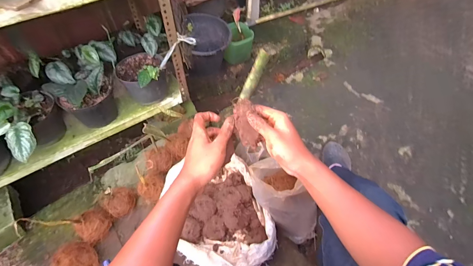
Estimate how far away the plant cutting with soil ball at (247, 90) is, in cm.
47.8
